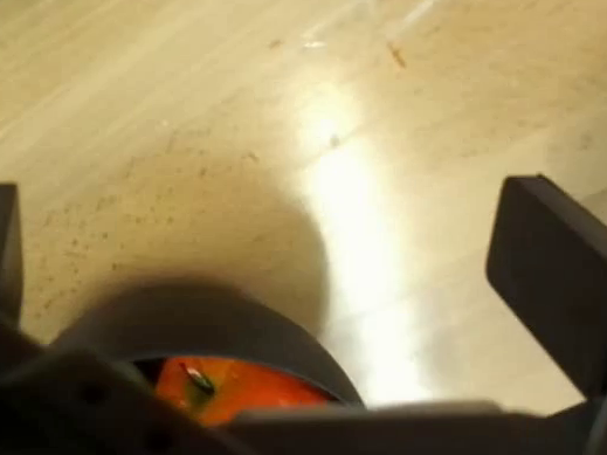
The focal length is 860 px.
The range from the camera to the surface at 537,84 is 34 cm.
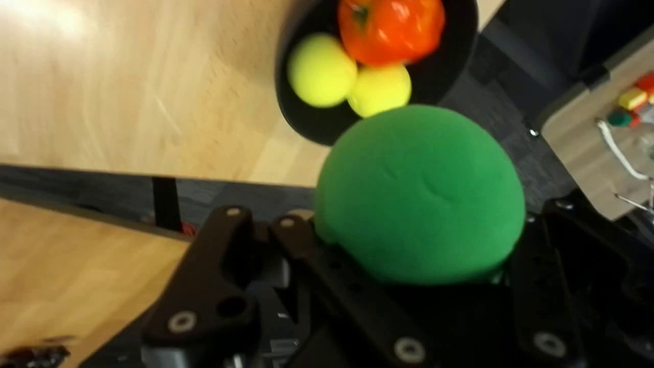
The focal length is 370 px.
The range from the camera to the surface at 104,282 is 78 cm.
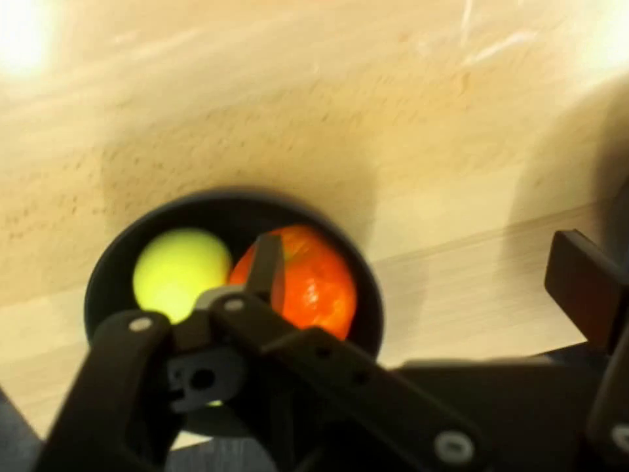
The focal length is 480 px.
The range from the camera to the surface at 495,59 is 28 cm.
